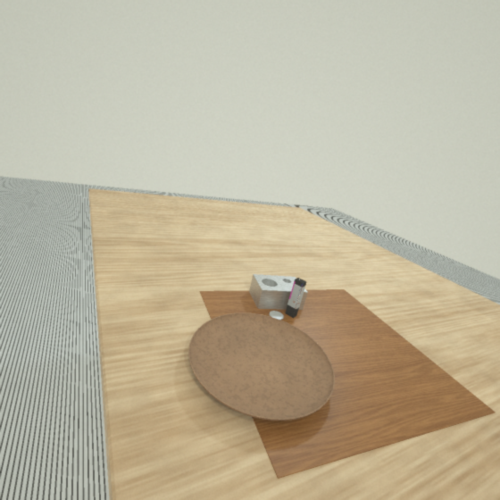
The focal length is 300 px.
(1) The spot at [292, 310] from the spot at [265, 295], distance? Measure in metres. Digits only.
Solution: 0.04
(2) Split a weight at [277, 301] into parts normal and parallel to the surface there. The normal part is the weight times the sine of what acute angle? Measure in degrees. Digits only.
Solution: 0
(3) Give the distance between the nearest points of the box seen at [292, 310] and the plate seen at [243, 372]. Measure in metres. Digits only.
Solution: 0.04
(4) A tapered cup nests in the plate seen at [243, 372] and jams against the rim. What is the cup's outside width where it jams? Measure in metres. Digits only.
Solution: 0.15
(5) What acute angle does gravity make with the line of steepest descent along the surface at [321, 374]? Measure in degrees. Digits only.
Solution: 68
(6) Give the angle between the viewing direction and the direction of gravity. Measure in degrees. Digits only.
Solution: 70
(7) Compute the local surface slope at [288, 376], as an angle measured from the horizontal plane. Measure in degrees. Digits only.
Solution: 0
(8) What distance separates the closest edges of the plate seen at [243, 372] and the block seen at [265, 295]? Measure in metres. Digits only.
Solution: 0.04
